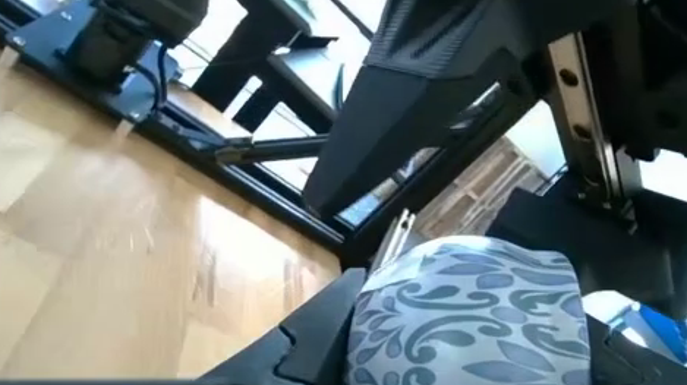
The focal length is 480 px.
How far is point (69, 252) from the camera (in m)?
0.335
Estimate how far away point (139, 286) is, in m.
0.361
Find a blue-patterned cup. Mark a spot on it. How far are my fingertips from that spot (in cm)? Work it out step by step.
Where the fingertips would meet: pixel (427, 289), depth ≈ 11.0 cm
Blue-patterned cup: pixel (468, 341), depth ≈ 6.8 cm
Forward = object depth - fingertip depth = 6.8 - 11.0 = -4.2 cm
Right of the fingertips ≈ 0.2 cm
Down from the fingertips ≈ 0.0 cm
Straight-line distance = √(forward² + right² + down²) = √((-4.2)² + 0.2² + 0.0²) = 4.2 cm
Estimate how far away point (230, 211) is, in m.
0.525
